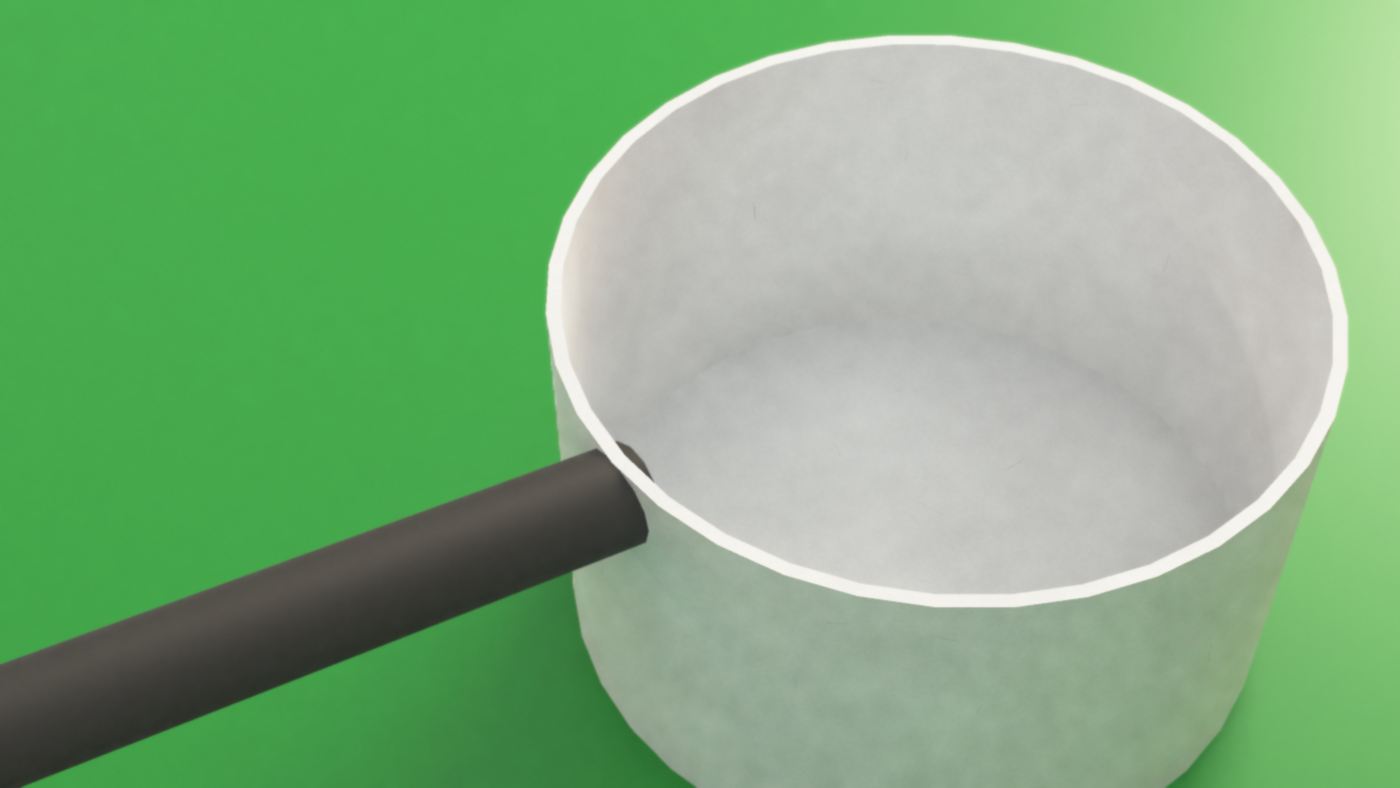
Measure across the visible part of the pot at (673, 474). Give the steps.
Physical size ≈ 15.3 cm
Opposite edges: (673, 99), (673, 770)
Size in pixels = 770 - 99 = 671 px
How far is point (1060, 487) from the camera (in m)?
0.60
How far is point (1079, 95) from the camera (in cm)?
57.3
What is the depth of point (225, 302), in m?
0.65
